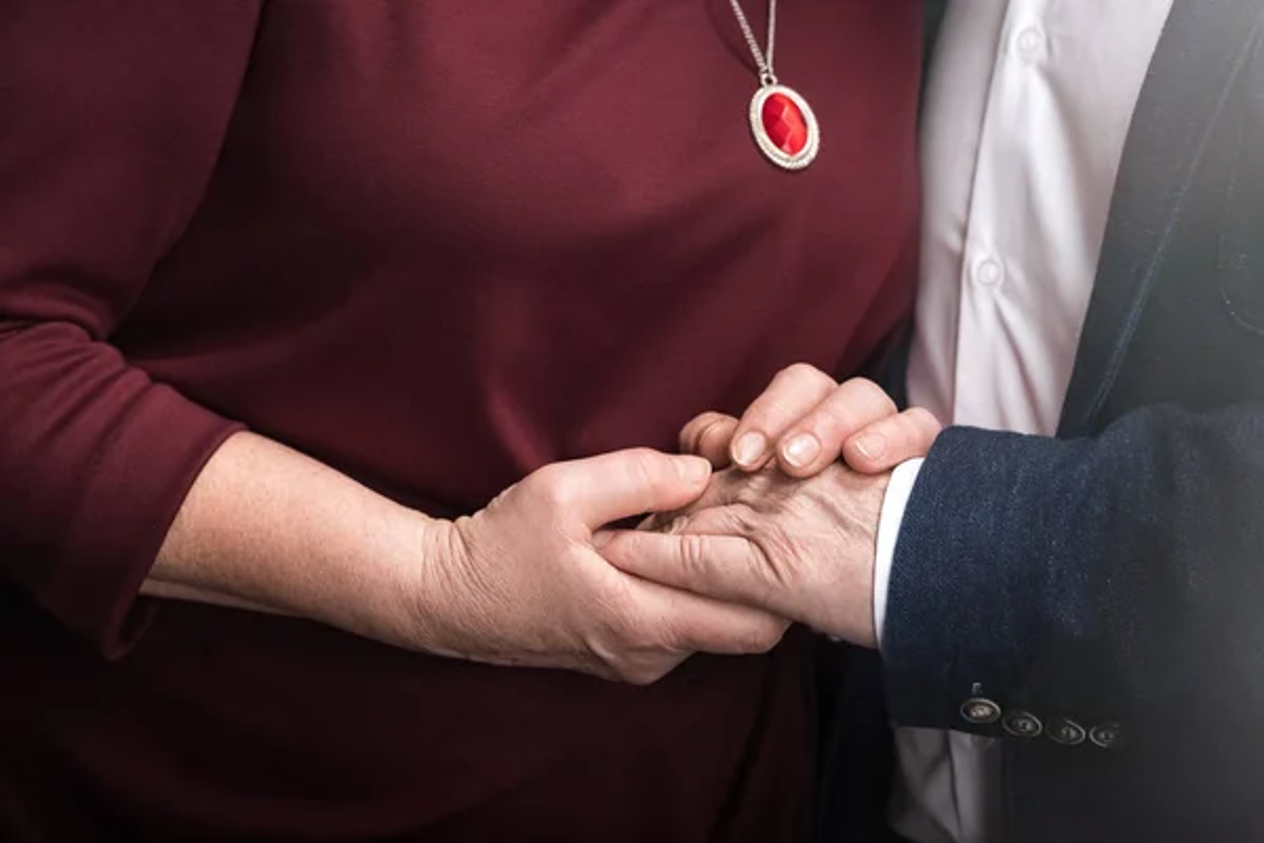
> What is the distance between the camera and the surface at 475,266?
83.0 cm
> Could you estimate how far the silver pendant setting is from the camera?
88.6 cm
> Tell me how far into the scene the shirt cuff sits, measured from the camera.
82.3 cm
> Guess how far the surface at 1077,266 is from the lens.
90.7 cm
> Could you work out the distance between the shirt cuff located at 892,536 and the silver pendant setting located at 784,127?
18.5 cm
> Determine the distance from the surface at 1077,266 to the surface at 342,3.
33.5 cm
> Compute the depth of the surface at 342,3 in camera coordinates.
80.5 cm
